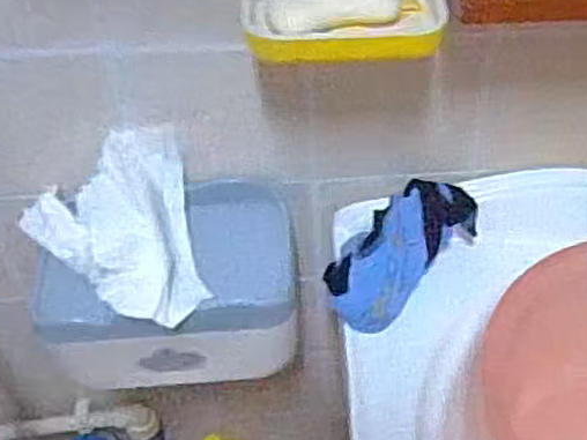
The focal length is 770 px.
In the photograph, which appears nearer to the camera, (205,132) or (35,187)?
(205,132)

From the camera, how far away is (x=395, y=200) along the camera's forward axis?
2.242ft

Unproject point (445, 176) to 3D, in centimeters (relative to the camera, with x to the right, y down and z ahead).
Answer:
(14.2, -4.1, 70.6)

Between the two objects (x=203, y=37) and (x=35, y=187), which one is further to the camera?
(x=35, y=187)

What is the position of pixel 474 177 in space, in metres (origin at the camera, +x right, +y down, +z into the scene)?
(0.170, -0.040, 0.711)

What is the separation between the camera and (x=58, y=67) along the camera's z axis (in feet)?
2.068

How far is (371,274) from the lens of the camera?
648mm

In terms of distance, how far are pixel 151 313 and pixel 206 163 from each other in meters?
0.148

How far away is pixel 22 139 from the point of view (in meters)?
0.695

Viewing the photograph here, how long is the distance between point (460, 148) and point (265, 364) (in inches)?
10.67

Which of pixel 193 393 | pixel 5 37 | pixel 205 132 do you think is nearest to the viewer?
pixel 5 37

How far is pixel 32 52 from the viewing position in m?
0.617

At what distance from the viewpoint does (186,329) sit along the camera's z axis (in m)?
0.631

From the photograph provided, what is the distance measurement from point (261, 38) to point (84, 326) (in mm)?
299

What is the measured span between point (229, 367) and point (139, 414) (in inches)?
12.47

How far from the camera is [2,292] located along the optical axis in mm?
810

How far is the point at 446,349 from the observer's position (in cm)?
65.8

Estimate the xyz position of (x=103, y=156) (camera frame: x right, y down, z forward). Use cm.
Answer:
(-15.6, -5.2, 66.9)

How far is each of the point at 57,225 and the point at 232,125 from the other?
0.168 m

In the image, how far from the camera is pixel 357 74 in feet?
2.089

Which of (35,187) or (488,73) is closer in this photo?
(488,73)

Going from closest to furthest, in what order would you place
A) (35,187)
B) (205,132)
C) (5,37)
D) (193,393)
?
(5,37), (205,132), (35,187), (193,393)

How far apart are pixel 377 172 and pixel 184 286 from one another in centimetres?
20.0
